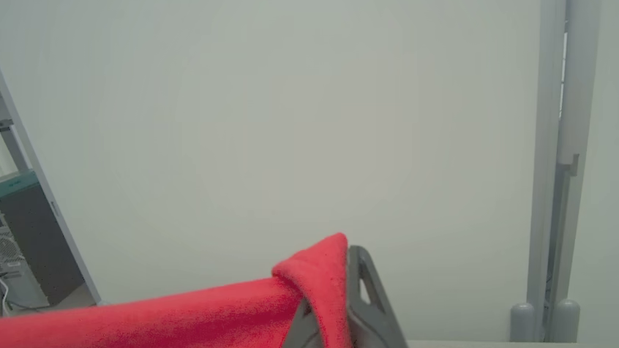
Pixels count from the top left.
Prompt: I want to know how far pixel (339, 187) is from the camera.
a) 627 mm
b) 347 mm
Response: a

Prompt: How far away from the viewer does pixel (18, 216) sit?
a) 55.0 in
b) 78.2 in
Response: a

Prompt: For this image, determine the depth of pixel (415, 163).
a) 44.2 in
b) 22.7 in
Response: b

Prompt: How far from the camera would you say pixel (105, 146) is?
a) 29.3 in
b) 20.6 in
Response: a

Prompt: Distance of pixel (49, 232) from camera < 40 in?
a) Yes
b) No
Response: b

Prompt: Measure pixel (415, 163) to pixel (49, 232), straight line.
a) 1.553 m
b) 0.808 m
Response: a

